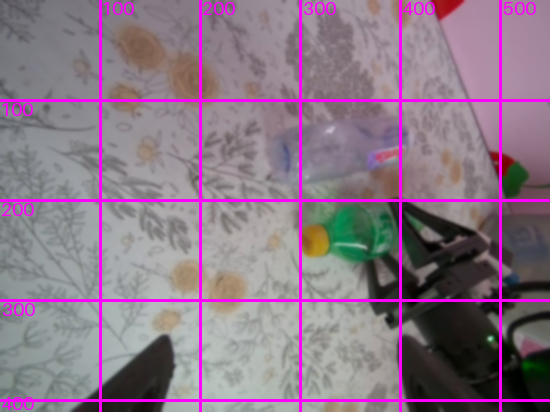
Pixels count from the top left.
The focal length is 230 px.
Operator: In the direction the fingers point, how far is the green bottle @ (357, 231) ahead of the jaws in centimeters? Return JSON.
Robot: {"result_cm": 13.8}
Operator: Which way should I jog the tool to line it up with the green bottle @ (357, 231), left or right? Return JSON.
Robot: {"result": "right"}
